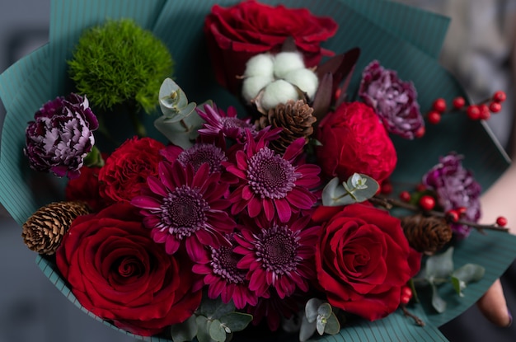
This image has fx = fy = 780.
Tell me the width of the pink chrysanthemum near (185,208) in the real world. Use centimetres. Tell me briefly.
Measured across, the pink chrysanthemum near (185,208) comes to 6 centimeters.
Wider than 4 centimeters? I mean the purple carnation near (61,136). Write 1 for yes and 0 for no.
1
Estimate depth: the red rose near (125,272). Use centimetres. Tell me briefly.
Measured from the camera, the red rose near (125,272) is 47 centimeters away.
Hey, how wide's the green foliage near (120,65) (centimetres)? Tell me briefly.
The span of the green foliage near (120,65) from edge to edge is 7 centimeters.
